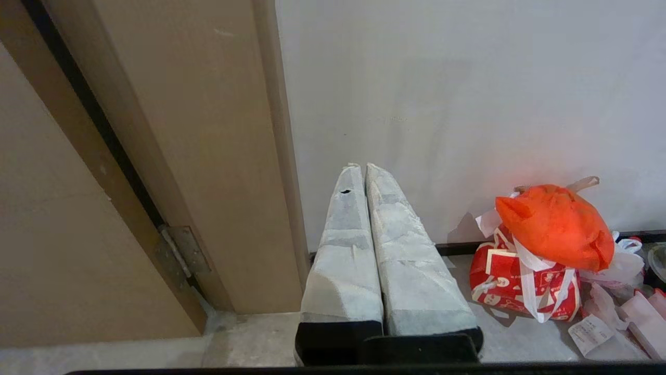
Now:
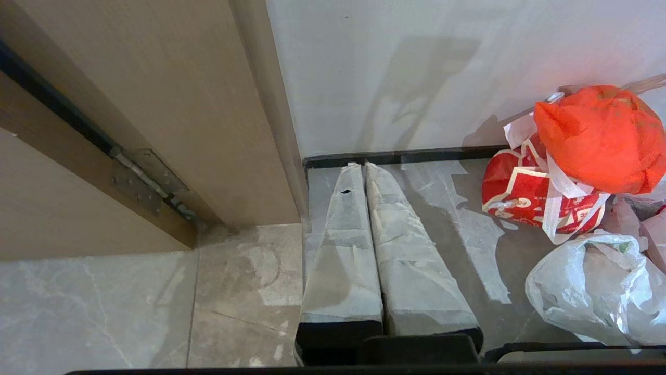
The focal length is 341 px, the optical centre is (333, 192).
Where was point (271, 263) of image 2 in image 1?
[275, 349]
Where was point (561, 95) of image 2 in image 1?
[517, 193]
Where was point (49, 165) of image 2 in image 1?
[118, 228]
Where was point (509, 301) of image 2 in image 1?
out of view
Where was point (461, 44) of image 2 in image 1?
[429, 154]
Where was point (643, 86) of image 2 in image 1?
[578, 186]
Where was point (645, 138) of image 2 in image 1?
[586, 221]
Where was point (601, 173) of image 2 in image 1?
[557, 248]
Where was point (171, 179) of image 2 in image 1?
[198, 258]
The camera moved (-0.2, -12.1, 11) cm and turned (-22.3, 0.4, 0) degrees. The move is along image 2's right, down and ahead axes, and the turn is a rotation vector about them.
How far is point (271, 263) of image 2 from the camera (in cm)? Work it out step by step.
Same point in image 1: (275, 349)
Lens distortion: small
With the camera's turn undone = (275, 349) rotated by (22.3, -0.4, 0) degrees = (278, 207)
Parallax in y = 207 − 263 = -56 px
Pixels from centre = 207 − 192 = 15 px
Depth = (focal length × move down − pixels from centre × move ahead) ÷ parallax = (341 × (-12.1) − 15 × 11) ÷ (-56) = (-4126.1 − 165) ÷ (-56) = -4291.1 ÷ (-56) = 76.6 cm
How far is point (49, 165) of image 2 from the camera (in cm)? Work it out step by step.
Same point in image 1: (118, 228)
Lens distortion: small
With the camera's turn undone = (118, 228) rotated by (22.3, -0.4, 0) degrees = (107, 92)
Parallax in y = 92 − 165 = -73 px
Pixels from centre = 92 − 192 = -100 px
Depth = (focal length × move down − pixels from centre × move ahead) ÷ parallax = (341 × (-12.1) − (-100) × 11) ÷ (-73) = (-4126.1 − (-1100)) ÷ (-73) = -3026.1 ÷ (-73) = 41.5 cm
